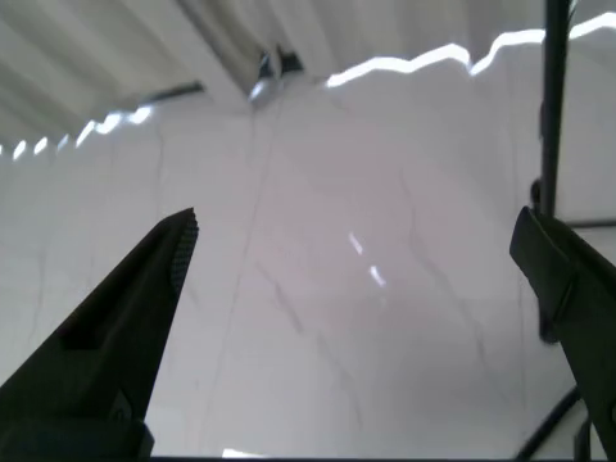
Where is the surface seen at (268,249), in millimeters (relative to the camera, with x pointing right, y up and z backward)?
(-122, -60, -1332)

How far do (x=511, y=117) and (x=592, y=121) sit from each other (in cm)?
20.1

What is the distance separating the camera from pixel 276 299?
48.81 inches

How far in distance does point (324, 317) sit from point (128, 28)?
3.974 feet

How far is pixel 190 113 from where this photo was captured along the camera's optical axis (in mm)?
1777

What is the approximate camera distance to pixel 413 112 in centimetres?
132.0

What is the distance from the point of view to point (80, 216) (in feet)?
5.979

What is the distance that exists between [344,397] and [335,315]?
0.214 meters

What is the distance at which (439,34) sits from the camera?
130.2 centimetres

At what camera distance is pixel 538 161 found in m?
1.075

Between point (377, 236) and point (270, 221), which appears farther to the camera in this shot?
point (270, 221)

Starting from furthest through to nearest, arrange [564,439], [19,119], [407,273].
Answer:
1. [19,119]
2. [407,273]
3. [564,439]

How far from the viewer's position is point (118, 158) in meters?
1.871

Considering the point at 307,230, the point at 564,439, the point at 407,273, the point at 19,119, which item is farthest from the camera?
the point at 19,119

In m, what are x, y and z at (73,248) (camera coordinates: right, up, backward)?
(-0.965, -0.072, -1.747)

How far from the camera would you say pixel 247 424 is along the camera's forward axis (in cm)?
111.3

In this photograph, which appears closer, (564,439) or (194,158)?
(564,439)

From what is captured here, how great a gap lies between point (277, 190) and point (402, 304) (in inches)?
23.02

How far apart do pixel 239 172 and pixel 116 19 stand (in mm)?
668

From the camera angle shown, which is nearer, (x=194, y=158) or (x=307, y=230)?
(x=307, y=230)

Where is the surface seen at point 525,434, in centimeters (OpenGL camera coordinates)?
(45.9, -42.9, -85.4)

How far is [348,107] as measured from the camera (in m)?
1.441

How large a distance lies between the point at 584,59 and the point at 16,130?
2.467m
